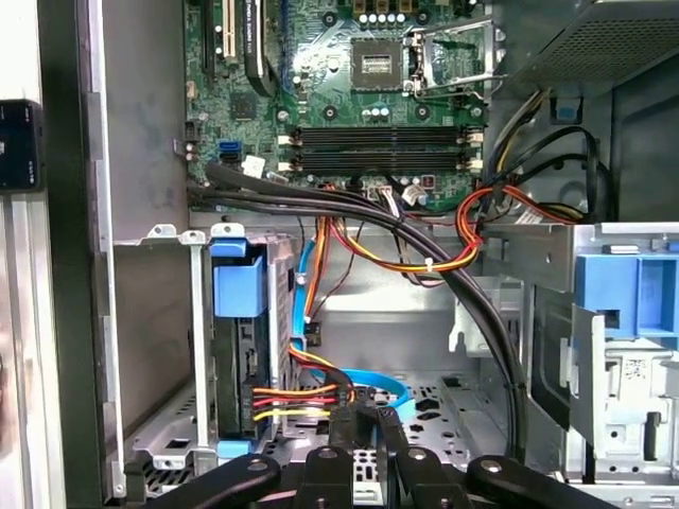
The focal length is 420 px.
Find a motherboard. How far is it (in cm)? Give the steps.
Position in the image: (308, 95)
Edges: (187, 105), (484, 105)
Span in pixels = 484 − 187 = 297 px
Actual span ≈ 24.4 cm
Depth = focal length × actual span / span in pixels = 420 × 24.4 / 297 = 34.5 cm
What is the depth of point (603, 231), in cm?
19.3
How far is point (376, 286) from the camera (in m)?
0.37
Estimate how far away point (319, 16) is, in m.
0.34
